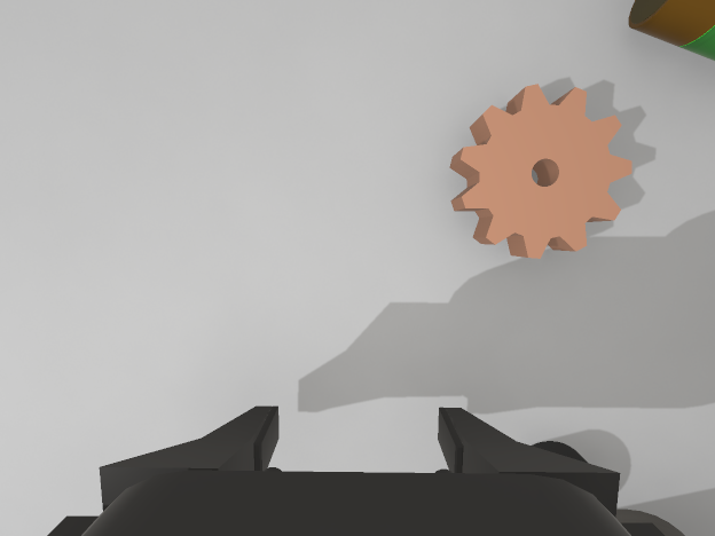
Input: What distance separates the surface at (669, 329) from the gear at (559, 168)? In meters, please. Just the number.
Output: 0.076
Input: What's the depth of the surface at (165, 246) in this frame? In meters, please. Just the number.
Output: 0.129
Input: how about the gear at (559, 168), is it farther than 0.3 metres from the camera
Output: No
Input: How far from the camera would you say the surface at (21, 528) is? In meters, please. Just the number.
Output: 0.139
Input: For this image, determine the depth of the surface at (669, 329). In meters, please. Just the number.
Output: 0.131
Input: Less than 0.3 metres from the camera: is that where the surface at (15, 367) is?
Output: Yes
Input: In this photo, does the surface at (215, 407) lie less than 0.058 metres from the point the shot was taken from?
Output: No
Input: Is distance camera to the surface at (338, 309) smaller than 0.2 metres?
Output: Yes
